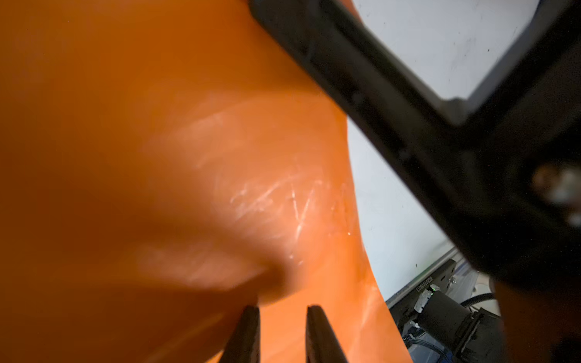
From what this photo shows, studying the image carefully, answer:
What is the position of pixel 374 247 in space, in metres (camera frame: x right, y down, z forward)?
(0.092, 0.068, 0.290)

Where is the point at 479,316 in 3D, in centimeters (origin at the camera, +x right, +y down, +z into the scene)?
(26.4, 17.7, 37.6)

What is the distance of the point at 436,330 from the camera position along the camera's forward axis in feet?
1.28

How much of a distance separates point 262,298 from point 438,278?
0.43 meters

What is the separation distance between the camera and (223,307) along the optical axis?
4.15 inches

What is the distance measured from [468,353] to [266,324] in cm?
37.0

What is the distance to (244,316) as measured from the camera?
8.7 centimetres

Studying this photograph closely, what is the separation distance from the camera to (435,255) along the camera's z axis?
424 millimetres

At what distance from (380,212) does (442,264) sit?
27.0cm

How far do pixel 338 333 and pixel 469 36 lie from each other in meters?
0.28

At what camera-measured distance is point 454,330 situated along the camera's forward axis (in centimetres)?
37.8

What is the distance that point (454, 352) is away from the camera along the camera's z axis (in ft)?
1.19

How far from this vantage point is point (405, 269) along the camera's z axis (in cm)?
36.8

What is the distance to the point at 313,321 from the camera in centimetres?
8.5

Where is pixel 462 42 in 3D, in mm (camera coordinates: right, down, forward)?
(167, -128, 253)

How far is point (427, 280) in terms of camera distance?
0.43 metres
